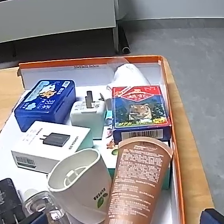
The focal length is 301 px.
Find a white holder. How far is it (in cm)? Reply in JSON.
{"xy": [84, 187], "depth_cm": 23.6}
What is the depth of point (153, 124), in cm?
29.8
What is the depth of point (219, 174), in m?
0.84
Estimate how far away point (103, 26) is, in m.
1.33
